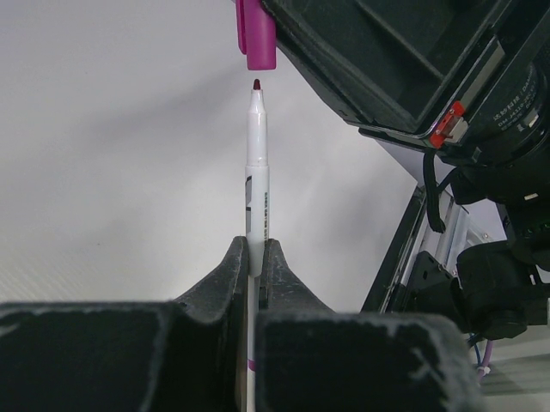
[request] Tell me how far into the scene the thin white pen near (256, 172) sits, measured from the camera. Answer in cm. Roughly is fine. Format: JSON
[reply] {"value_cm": 13}
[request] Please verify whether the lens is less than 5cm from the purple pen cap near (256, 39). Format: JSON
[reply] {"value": false}
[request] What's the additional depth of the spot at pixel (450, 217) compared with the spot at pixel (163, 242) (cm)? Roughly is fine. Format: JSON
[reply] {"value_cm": 28}
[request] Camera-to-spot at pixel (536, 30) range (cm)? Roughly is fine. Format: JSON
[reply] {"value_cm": 13}
